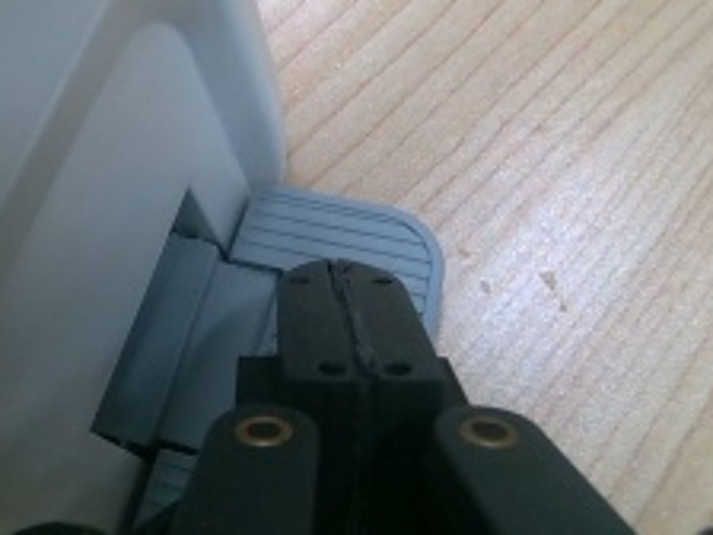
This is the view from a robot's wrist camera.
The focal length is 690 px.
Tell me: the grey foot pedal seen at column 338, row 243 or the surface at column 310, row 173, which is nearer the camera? Pretty sure it's the grey foot pedal seen at column 338, row 243.
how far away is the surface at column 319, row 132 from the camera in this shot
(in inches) The camera is 5.8 inches from the surface at column 319, row 132.
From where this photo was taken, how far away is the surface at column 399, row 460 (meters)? It's 0.077 meters away.
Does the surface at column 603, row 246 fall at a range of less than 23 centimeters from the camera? Yep.
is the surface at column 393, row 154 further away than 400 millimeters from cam Nope.
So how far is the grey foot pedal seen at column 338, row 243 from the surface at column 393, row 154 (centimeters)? Approximately 3.6 centimeters.
